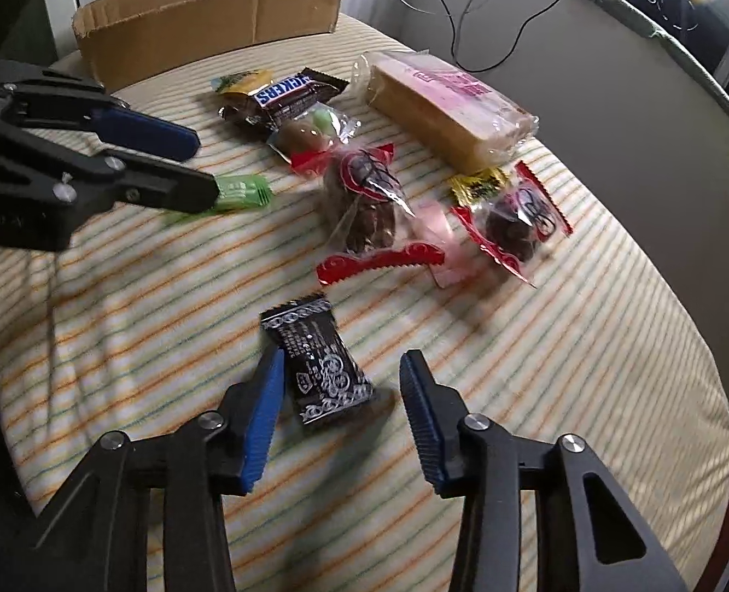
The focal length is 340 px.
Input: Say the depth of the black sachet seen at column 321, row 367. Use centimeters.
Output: The camera is 11.9 centimeters from the black sachet seen at column 321, row 367.
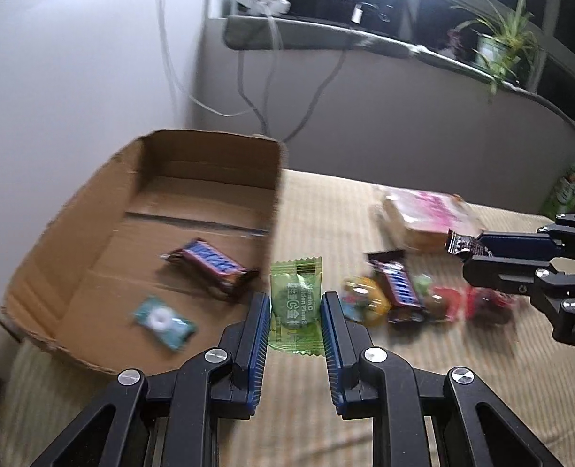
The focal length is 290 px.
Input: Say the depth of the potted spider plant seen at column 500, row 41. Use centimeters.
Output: The camera is 46.3 centimeters from the potted spider plant seen at column 500, row 41.
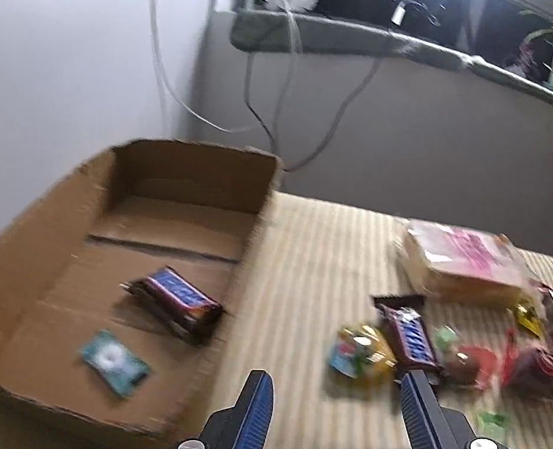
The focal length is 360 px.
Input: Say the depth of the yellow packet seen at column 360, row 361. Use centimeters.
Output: The camera is 20.1 centimeters from the yellow packet seen at column 360, row 361.
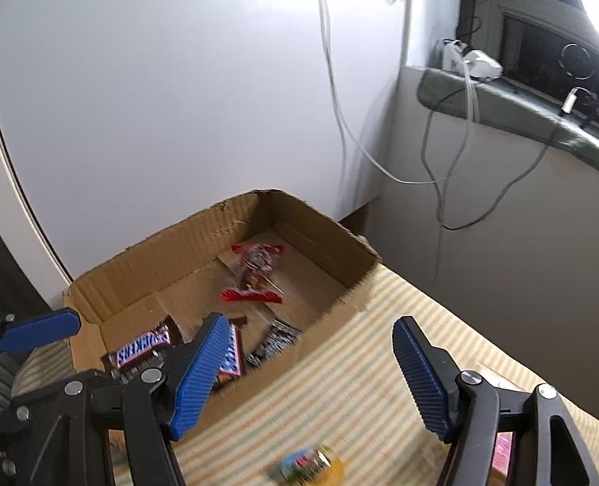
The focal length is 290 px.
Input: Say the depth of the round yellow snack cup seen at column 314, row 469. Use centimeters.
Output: The camera is 15.1 centimeters from the round yellow snack cup seen at column 314, row 469.
